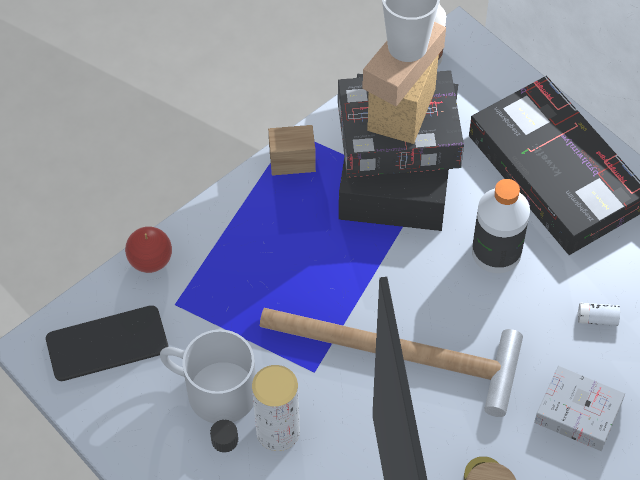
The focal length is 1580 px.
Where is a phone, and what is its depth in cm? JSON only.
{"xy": [106, 343], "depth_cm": 198.9}
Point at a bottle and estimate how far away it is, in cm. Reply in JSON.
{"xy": [500, 228], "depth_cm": 195.8}
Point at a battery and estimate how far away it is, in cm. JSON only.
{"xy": [599, 314], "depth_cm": 198.8}
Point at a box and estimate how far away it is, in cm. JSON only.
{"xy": [579, 408], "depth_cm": 191.4}
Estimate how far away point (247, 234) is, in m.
2.081
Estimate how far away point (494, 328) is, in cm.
200.6
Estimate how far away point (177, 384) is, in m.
1.967
